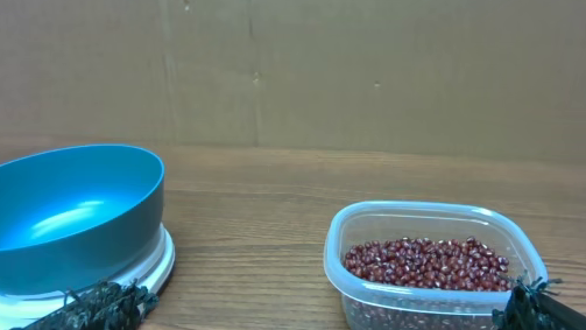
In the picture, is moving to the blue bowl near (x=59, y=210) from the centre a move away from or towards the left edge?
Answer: Towards
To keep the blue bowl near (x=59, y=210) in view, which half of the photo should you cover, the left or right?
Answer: Right
